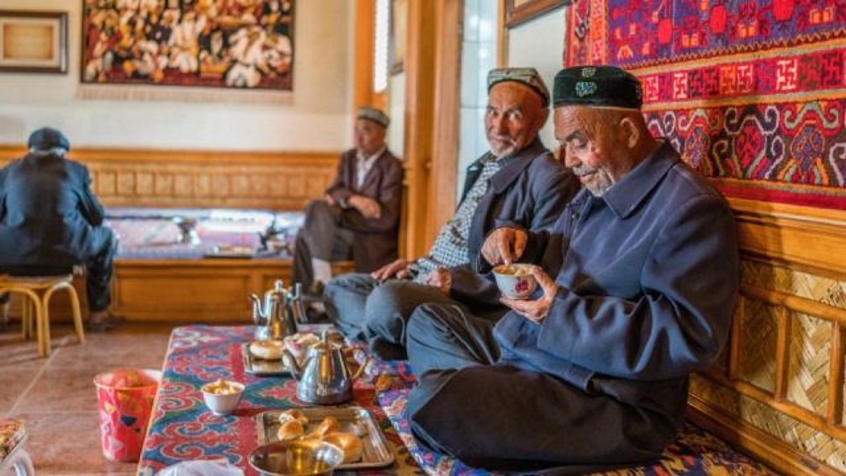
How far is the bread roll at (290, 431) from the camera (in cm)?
247.2
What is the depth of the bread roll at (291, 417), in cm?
257.6
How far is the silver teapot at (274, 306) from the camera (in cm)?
361.7
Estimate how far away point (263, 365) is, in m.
3.23
